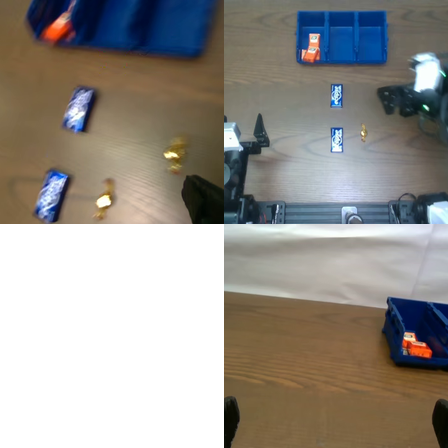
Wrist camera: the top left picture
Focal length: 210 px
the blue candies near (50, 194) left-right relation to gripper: left
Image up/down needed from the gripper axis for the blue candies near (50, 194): down
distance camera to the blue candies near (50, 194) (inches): 13.2
